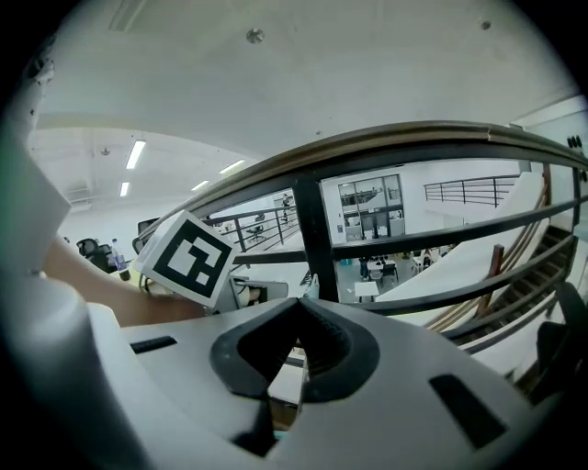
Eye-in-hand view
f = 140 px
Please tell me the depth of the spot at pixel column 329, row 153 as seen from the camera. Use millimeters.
I'd say 245 mm.
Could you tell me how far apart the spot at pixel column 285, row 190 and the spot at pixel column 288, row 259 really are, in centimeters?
That's roughly 17.4 cm.
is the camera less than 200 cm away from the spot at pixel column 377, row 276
No.
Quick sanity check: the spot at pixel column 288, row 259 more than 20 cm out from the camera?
Yes.
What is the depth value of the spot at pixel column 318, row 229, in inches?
It's roughly 11.9 in from the lens.
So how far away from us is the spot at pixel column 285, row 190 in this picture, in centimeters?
Depth: 31.6 cm.
